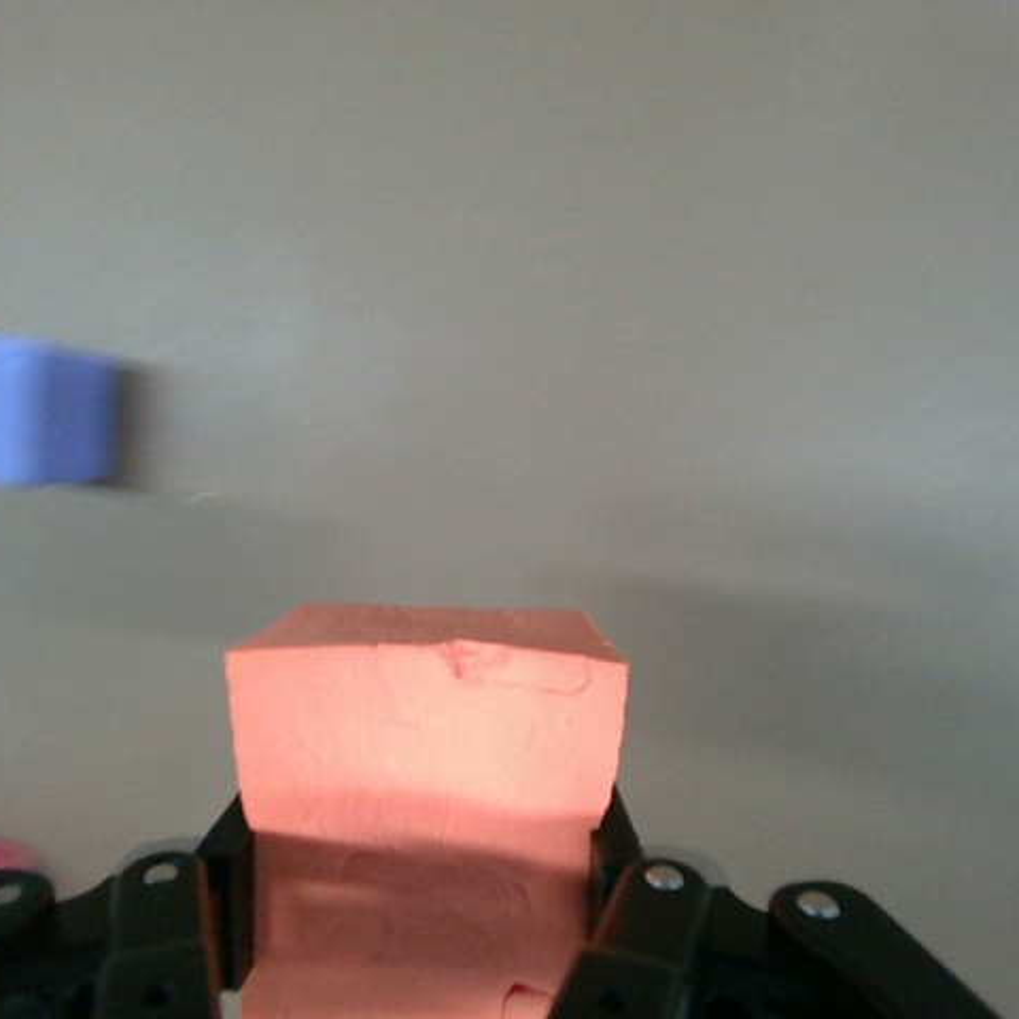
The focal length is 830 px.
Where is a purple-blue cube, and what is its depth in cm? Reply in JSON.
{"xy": [5, 410], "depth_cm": 33.1}
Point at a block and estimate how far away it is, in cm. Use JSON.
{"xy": [425, 733], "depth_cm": 12.7}
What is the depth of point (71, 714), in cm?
40.4
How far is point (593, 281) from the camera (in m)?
0.36
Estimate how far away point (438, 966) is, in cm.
13.0
